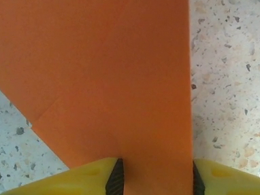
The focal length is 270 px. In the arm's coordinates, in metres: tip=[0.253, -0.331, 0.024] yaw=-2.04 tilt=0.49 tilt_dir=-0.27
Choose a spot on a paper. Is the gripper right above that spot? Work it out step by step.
Paper: at (84, 26)
Going straight down, the gripper lands at: (156, 166)
Error right in the image ≈ -0.028 m
Error up in the image ≈ 0.052 m
Image right, in the arm's axes = (cos(yaw), sin(yaw)) = (cos(-2.04), sin(-2.04)) = (-0.452, -0.892)
Image up, in the arm's axes = (-sin(yaw), cos(yaw)) = (0.892, -0.452)
Move = error right × image right + error up × image up = -0.028 × (-0.452, -0.892) + 0.052 × (0.892, -0.452) = (0.059, 0.001) m
Goal = tip + move = (0.253, -0.331) + (0.059, 0.001) = (0.312, -0.330) m
Length of the move = √(0.059² + 0.001²) = 0.059 m
Lined up (within 0.02 m)? 0.059 ≥ 0.02, so no
